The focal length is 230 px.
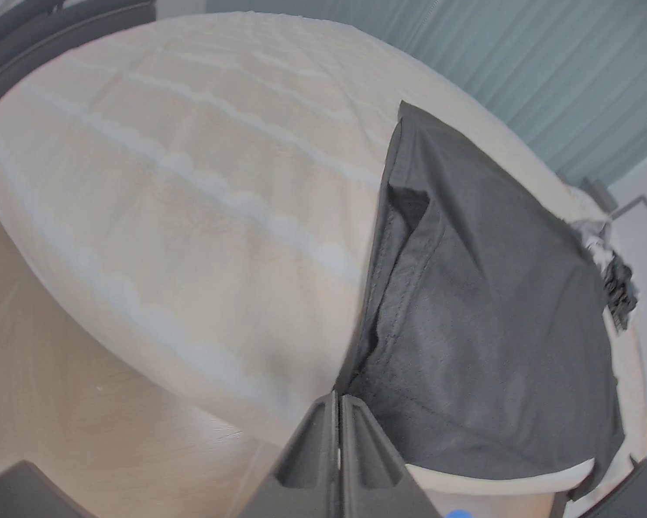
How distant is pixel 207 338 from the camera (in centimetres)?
8.7

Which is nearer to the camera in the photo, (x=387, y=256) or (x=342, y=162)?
(x=387, y=256)

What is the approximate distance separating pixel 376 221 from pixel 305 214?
0.048 metres

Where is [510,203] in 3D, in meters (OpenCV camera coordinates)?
(0.242, -0.079, 0.240)

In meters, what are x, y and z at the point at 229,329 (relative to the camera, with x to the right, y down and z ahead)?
(-0.041, 0.030, 0.091)

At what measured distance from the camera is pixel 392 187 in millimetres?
168

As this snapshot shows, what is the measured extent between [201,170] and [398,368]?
0.156m

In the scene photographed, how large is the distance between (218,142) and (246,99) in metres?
0.074

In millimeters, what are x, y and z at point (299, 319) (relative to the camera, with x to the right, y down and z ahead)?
(-11, 27, 101)

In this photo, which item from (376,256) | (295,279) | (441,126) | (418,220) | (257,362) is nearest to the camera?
(257,362)

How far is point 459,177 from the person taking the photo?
0.223 m

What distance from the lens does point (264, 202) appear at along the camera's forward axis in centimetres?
12.7

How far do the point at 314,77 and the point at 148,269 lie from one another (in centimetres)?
28.8

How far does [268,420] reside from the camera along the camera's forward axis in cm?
8.8

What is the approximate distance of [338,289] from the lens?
0.114 m

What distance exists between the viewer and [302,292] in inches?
4.23

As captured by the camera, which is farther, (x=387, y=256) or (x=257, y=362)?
(x=387, y=256)

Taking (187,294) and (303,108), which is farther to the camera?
(303,108)

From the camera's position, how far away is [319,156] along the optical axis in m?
0.165

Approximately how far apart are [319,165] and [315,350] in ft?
0.411

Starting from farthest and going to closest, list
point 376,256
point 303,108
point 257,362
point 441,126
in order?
point 441,126
point 303,108
point 376,256
point 257,362

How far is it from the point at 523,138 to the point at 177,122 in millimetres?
1864

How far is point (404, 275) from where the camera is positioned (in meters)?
0.126
